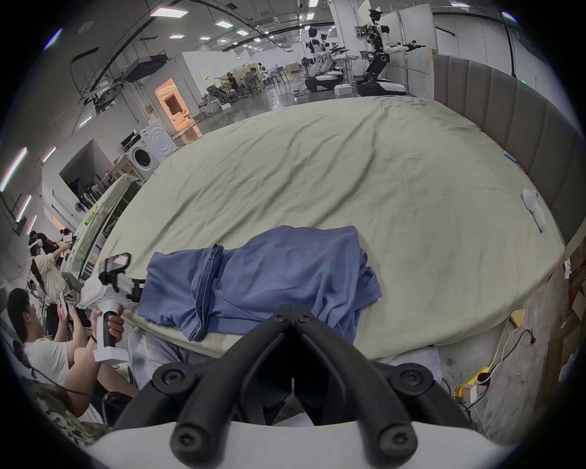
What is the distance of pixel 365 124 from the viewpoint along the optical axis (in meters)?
0.492

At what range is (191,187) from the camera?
512 millimetres

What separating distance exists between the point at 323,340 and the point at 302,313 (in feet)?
0.069

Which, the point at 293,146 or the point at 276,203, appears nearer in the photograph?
the point at 276,203

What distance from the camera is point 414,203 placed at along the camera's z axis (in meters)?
0.269

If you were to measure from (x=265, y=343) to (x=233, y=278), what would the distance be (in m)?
0.171

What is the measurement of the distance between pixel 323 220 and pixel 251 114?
12.808 ft

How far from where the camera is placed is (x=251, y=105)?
378.8 centimetres

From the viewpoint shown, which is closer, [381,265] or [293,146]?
[381,265]

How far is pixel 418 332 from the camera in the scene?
15.8cm

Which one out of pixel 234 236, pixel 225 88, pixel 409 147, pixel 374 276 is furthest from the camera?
pixel 225 88

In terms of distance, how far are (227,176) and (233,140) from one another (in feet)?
1.111

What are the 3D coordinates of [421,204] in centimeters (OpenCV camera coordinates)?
(23.8, -5.6, 26.3)

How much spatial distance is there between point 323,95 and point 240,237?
12.358 ft

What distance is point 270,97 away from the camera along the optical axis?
3.879 meters

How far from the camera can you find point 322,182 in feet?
1.156

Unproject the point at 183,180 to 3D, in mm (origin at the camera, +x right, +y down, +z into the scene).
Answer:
(-431, -212, 575)

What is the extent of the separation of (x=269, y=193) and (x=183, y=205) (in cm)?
28.8

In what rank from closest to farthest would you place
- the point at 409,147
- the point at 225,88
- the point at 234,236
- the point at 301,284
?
the point at 301,284 → the point at 234,236 → the point at 409,147 → the point at 225,88

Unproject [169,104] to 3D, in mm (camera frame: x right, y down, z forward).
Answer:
(-5114, -5419, 4600)

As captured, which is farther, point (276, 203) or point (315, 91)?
point (315, 91)

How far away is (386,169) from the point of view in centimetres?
33.7

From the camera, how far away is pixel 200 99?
4.697m
